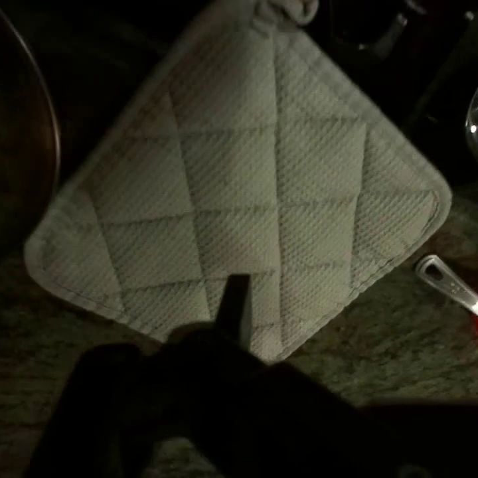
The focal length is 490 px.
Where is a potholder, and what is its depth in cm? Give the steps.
Location: (253, 176)
Edges: (90, 310), (358, 90)
Size in the image = √((358 - 90)² + (310 - 90)²) = 347 px
Real size ≈ 20.9 cm
Distance from the camera = focal length × real size / size in the image = 490 × 20.9 / 347 = 29.5 cm
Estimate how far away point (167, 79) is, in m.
0.236
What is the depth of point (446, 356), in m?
0.431
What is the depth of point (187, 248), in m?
0.292
